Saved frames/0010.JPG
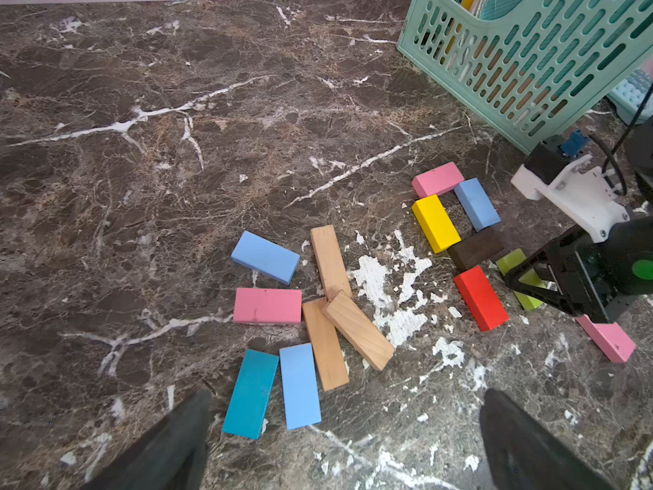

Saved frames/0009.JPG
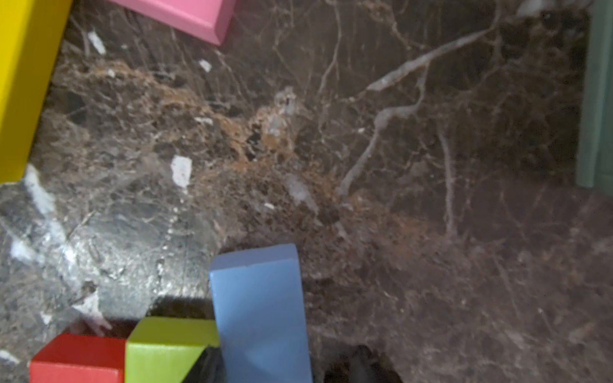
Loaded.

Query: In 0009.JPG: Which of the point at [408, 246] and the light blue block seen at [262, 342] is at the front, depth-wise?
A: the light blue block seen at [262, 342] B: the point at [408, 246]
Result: A
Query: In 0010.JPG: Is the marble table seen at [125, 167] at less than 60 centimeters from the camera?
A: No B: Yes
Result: B
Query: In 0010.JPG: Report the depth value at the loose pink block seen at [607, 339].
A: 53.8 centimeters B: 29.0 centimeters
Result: B
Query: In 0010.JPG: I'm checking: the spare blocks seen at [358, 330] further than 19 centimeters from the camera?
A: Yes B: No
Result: A
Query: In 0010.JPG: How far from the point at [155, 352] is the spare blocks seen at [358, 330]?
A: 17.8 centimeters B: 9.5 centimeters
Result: A
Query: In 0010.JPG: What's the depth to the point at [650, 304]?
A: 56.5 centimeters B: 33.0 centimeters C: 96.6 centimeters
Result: B
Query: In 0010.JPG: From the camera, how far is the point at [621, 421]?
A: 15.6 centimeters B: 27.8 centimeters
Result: B
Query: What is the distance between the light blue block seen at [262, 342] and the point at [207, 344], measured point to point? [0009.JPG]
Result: 1.8 centimeters
